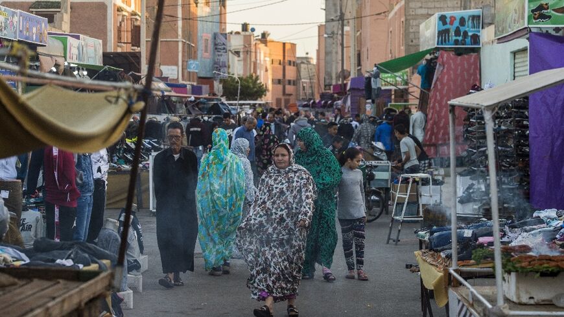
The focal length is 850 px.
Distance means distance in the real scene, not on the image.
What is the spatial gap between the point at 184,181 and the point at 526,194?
5.08m

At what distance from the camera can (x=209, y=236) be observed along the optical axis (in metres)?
10.0

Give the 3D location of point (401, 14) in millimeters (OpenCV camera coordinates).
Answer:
(4638, -5580, 33031)

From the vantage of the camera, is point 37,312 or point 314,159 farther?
point 314,159

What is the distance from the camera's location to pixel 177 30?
58.2 meters

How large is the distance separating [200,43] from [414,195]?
6121cm

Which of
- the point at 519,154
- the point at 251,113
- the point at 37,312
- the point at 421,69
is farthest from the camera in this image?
the point at 251,113

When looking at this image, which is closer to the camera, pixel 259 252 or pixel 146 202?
pixel 259 252

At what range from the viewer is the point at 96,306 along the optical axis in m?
4.59

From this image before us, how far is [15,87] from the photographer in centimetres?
1619

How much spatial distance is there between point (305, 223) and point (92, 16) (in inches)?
1371

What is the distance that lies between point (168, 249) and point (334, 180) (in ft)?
6.55

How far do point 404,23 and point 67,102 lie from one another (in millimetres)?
26772

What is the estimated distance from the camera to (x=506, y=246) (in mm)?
6059

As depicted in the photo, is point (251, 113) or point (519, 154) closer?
point (519, 154)

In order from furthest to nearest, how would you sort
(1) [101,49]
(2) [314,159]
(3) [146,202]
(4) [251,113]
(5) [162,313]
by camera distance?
(4) [251,113]
(1) [101,49]
(3) [146,202]
(2) [314,159]
(5) [162,313]

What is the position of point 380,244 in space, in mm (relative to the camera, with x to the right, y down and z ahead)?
(1415, 1233, 12273)

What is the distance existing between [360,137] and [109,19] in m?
23.0

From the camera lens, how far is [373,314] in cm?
786

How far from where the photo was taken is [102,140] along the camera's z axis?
4.05 metres

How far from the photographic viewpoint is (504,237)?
7297 mm

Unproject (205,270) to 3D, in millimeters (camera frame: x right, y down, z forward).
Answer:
(-909, 1338, 10164)

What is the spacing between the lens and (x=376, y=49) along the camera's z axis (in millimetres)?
45281
